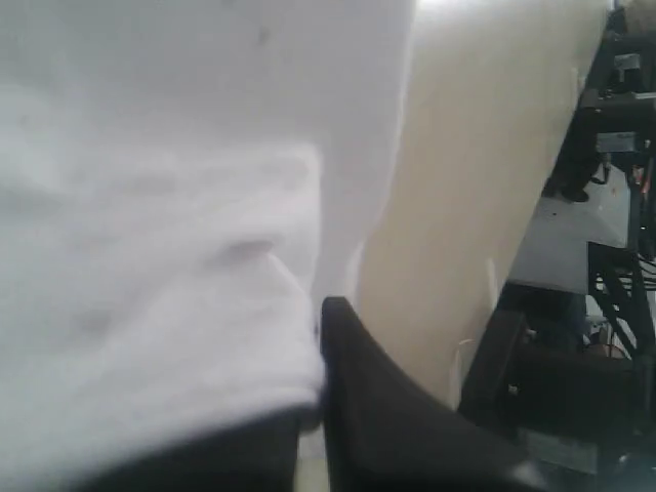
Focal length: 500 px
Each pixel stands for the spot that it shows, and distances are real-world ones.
how far is it the spot at [484, 399] to the spot at [609, 189]
Use a full sentence.
The distance of the spot at [484, 399] from the spot at [609, 189] is about 83.5 cm.

Need to know how much deeper the spot at [472, 388] is than the spot at [442, 245]. Use a full sentence.
The depth gap between the spot at [442, 245] and the farther spot at [472, 388] is 5.5 cm.

How long would a straight line from the spot at [472, 388] to the spot at [565, 287] be? Use a full sentence.
The spot at [472, 388] and the spot at [565, 287] are 92.2 cm apart.

In terms of depth, which comes first from the camera: the spot at [364, 393] or the spot at [565, 287]? Use a full sentence.
Out of the spot at [364, 393] and the spot at [565, 287], closest to the camera is the spot at [364, 393].

Roughly how far is the spot at [442, 245] from the spot at [364, 393] in the actual scene? Use a full sentence.
The spot at [442, 245] and the spot at [364, 393] are 26.4 cm apart.

